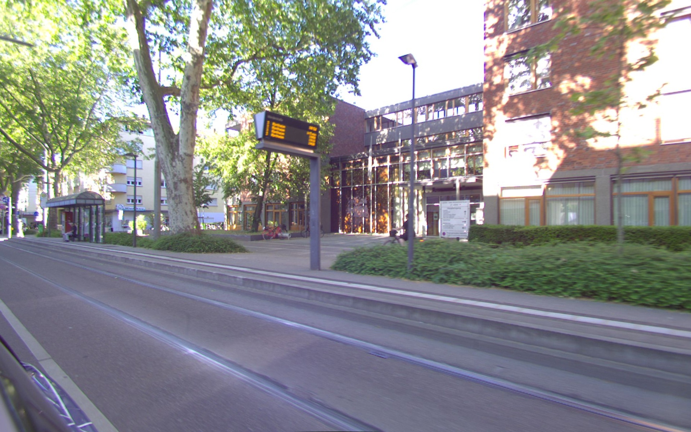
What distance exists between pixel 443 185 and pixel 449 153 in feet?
18.8

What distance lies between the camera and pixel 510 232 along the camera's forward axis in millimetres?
15468

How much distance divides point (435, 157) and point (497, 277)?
22.9 meters

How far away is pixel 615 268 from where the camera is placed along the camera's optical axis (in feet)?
18.3

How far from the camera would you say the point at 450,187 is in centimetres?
2466

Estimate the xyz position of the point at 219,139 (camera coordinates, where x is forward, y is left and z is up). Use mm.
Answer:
(23676, 7932, 4791)

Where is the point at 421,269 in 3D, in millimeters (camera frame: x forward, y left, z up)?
(7428, -1690, -1106)

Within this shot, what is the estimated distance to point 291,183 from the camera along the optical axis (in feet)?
105

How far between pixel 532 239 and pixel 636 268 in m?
10.1

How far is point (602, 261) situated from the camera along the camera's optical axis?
575cm

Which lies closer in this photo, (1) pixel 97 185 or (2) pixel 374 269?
(2) pixel 374 269

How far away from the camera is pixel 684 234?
39.1ft

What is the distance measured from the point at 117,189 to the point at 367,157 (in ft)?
133

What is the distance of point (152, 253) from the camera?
14.0 meters

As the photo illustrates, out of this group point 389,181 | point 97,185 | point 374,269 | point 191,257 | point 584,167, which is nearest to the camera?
point 374,269

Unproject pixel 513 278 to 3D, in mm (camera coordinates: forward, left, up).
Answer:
(6511, -3142, -1126)

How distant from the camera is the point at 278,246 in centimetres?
2072

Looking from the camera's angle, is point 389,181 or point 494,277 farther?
point 389,181

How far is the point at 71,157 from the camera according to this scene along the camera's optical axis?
112 ft

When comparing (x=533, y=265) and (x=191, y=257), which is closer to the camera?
(x=533, y=265)

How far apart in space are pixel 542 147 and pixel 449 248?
11822 millimetres

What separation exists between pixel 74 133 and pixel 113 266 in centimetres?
3078

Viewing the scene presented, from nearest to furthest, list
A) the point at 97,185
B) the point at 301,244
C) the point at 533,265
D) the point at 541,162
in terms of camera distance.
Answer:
the point at 533,265 < the point at 541,162 < the point at 301,244 < the point at 97,185
